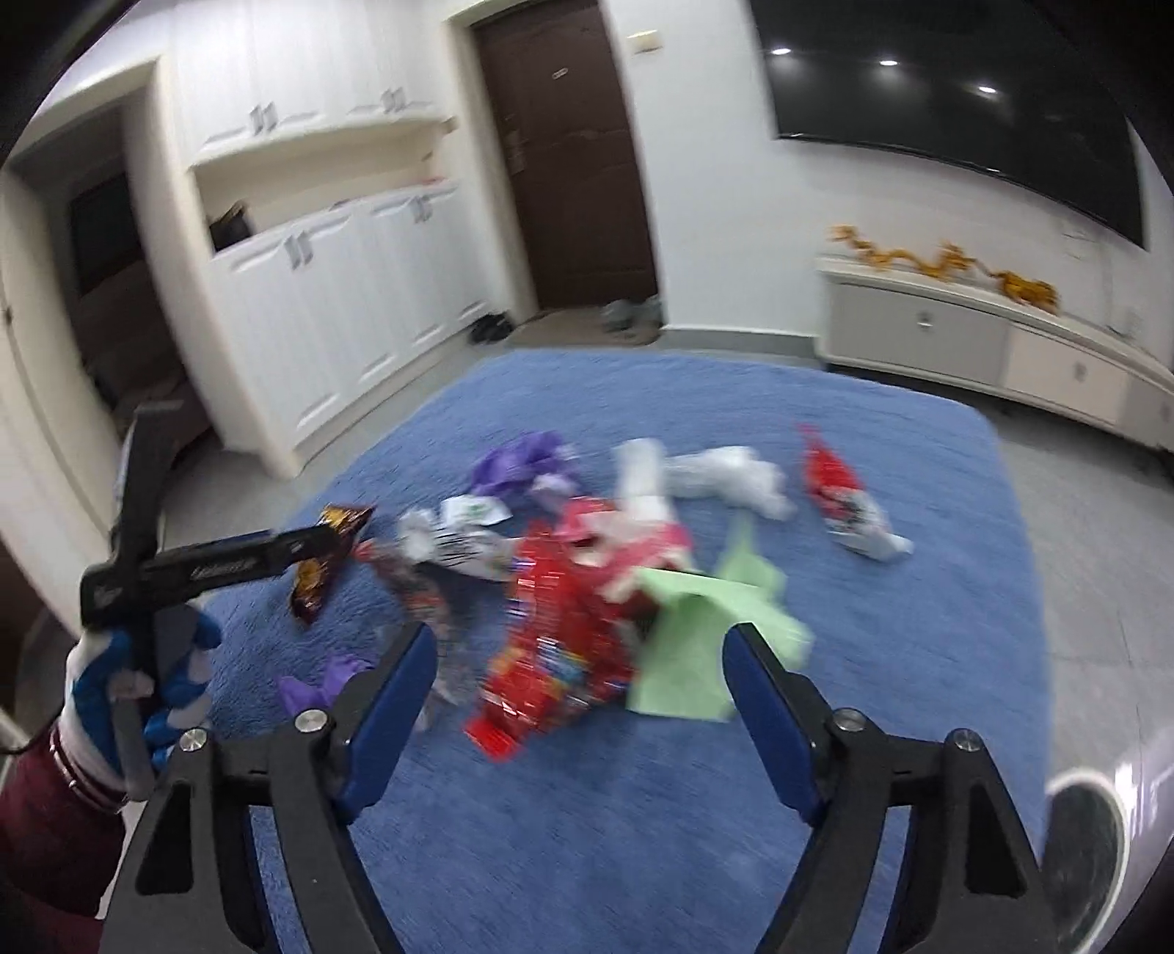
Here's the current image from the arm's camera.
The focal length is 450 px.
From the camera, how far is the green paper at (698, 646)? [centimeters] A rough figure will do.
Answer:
18 cm, roughly.
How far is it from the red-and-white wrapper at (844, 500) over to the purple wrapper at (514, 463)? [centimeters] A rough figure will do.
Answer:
About 20 cm apart.
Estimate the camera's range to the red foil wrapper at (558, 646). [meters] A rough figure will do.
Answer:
That's 0.16 m.
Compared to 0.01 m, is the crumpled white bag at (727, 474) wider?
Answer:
yes
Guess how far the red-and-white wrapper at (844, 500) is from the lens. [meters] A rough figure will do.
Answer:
The camera is 0.22 m from the red-and-white wrapper at (844, 500).
